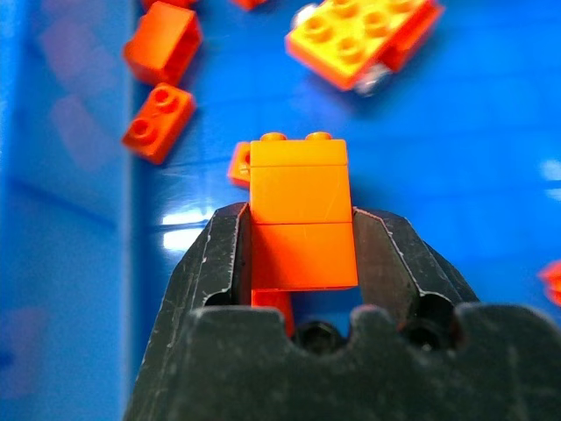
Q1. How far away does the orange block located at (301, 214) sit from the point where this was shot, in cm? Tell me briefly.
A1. Measured from the camera, the orange block located at (301, 214) is 10.5 cm away.

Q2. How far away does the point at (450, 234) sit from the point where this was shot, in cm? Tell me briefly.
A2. Measured from the camera, the point at (450, 234) is 13.2 cm away.

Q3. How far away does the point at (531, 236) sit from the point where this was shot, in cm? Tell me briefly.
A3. Measured from the camera, the point at (531, 236) is 13.3 cm away.

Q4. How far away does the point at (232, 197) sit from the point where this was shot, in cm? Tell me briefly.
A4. Measured from the camera, the point at (232, 197) is 13.0 cm away.

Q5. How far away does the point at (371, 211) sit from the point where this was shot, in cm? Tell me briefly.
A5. Measured from the camera, the point at (371, 211) is 9.7 cm away.

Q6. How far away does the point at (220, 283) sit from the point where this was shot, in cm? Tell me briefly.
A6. Measured from the camera, the point at (220, 283) is 6.5 cm away.

